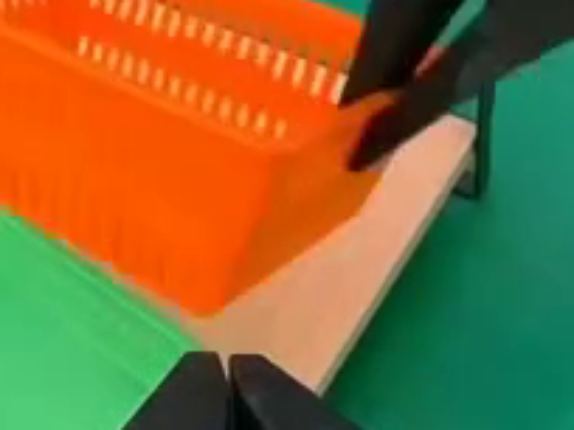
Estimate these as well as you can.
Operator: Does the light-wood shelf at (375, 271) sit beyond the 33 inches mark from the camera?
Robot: no
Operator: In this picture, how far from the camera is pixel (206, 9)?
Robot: 12.2 inches
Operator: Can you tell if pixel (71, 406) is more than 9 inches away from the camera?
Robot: yes
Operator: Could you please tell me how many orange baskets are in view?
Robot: Just one
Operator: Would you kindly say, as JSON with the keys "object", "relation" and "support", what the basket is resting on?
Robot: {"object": "orange basket", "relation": "on", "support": "light wooden board"}
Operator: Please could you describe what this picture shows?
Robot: A slightly blurry close-up shows an orange plastic basket with slotted sides on a light wooden board, with dark gripper fingers at the edges, something bright green at the lower left and a darker green surface in the background.
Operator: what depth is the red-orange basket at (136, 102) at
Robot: 7.9 inches
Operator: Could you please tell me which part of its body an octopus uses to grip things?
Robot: An octopus grips things with the suckers on its arms.
